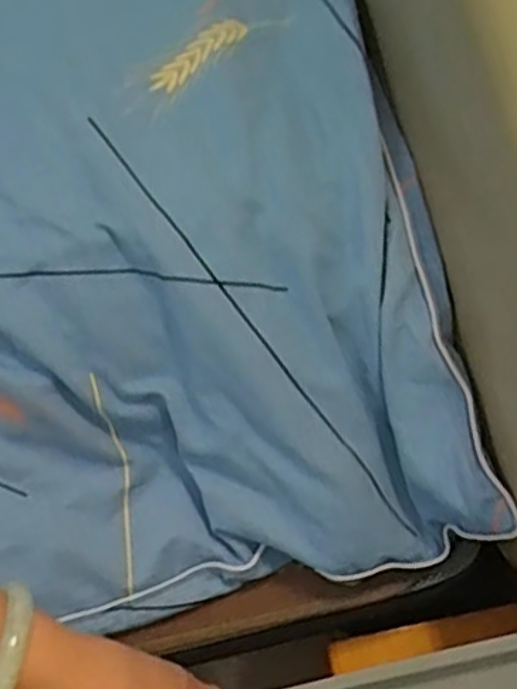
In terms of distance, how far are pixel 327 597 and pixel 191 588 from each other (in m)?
0.11

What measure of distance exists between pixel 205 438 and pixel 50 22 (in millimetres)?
370

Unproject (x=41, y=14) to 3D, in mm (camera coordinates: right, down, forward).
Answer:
(-180, -274, 683)

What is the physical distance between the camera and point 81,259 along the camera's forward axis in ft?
1.91

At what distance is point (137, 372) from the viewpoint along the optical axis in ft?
1.97

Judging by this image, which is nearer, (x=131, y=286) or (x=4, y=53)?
(x=131, y=286)

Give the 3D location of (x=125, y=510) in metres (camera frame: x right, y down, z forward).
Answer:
(-0.103, 0.129, 0.629)

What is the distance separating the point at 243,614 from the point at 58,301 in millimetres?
282

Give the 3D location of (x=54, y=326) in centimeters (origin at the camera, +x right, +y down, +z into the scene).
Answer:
(-14.7, -1.3, 59.2)

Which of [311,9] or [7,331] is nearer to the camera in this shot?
[7,331]

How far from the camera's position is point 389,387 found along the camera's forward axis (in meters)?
0.59

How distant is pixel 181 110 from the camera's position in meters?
0.59

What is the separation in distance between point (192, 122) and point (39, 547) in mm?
332

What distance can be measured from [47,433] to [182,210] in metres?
0.20

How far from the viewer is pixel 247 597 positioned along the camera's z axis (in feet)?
2.10

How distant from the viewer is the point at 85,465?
2.065ft

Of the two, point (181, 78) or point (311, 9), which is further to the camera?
point (311, 9)

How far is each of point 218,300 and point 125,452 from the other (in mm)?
151

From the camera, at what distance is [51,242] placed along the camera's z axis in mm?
583

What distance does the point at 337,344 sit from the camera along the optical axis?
59.3 cm

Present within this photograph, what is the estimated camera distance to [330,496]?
0.60m
